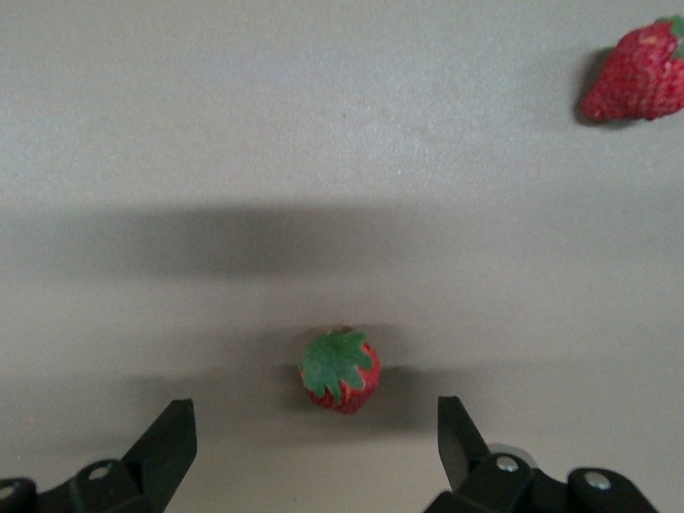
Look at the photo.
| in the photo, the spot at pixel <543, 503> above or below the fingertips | below |
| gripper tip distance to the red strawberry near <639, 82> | 16.0 centimeters |
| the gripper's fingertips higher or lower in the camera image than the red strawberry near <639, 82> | lower |
